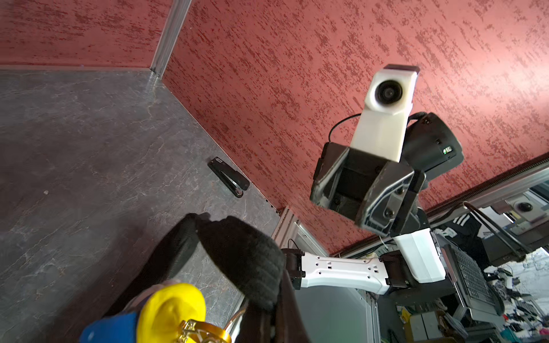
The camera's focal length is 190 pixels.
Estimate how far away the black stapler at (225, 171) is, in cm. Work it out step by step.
Physical span: about 14.3 cm
Edges: (212, 159), (244, 190)
Span in pixels = sqrt((244 - 212)^2 + (190 - 159)^2) = 45 px
Depth = focal length * physical span / span in pixels = 190 * 14.3 / 45 = 60.4 cm
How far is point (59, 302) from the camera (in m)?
0.296
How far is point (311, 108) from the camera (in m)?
0.623
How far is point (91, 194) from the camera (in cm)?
39.5
